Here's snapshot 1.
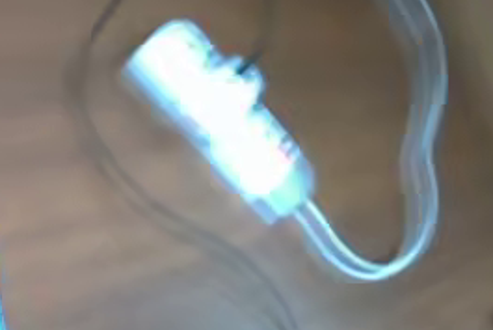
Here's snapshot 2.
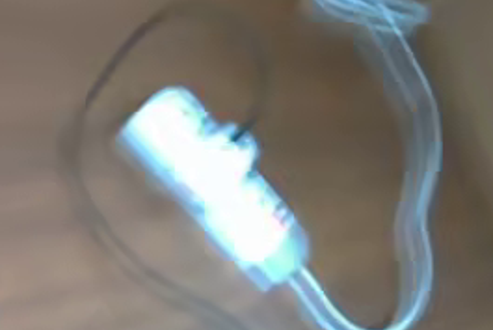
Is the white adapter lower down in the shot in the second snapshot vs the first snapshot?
yes
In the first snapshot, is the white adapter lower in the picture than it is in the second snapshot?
no
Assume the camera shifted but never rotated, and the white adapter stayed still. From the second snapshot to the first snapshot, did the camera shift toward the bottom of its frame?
yes
